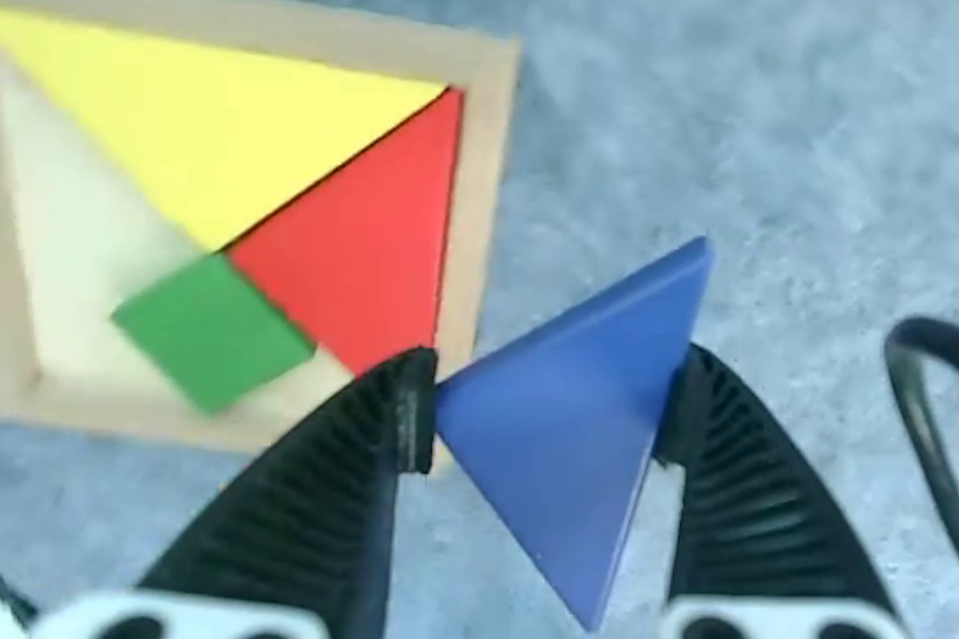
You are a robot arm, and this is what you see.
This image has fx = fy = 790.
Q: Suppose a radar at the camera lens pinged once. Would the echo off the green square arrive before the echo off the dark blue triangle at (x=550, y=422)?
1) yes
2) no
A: 2) no
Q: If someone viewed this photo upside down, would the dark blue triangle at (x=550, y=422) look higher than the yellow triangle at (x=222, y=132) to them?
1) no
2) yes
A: 2) yes
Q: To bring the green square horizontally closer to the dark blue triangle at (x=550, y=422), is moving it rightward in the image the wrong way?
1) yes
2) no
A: 2) no
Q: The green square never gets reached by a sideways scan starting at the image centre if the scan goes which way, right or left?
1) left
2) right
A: 2) right
